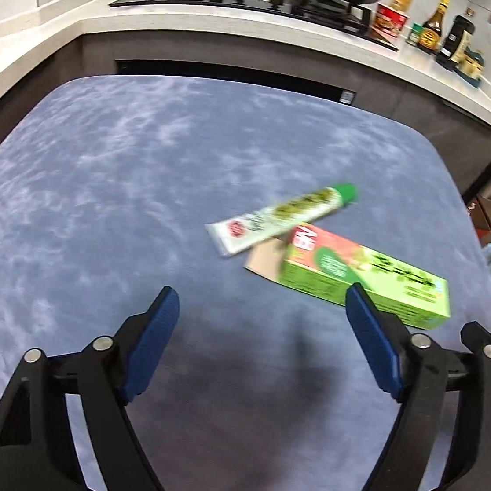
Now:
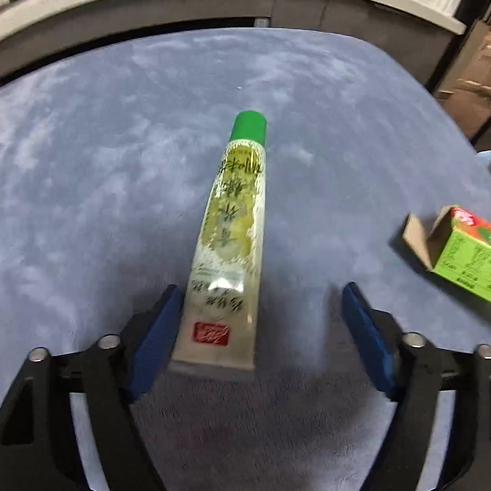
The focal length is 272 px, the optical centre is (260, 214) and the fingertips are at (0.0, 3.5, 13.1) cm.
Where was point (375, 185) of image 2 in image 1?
[385, 232]
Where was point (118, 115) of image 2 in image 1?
[239, 136]
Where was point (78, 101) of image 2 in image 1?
[209, 115]
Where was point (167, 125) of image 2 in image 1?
[272, 156]
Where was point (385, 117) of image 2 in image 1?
[410, 192]
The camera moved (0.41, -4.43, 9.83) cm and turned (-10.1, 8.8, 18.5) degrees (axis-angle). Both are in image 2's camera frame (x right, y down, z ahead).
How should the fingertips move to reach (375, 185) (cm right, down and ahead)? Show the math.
In image 1: (385, 232)
Lens distortion: too large to triangulate
Estimated depth ≈ 16.5 cm
Right of the camera ≈ 7.6 cm
Down from the camera ≈ -1.9 cm
From the fingertips = (right, down, depth) − fingertips = (7.6, -1.9, 16.5) − (0.0, 3.5, 13.1) = (7.6, -5.4, 3.4) cm
Is that point where the fingertips would close? no
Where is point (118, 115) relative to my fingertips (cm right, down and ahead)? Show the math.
In image 1: (239, 136)
Lens distortion: too large to triangulate
Estimated depth ≈ 17.1 cm
Right of the camera ≈ -10.4 cm
Down from the camera ≈ -7.4 cm
From the fingertips = (right, down, depth) − fingertips = (-10.4, -7.4, 17.1) − (0.0, 3.5, 13.1) = (-10.4, -10.9, 4.0) cm
Is that point where the fingertips would close? no
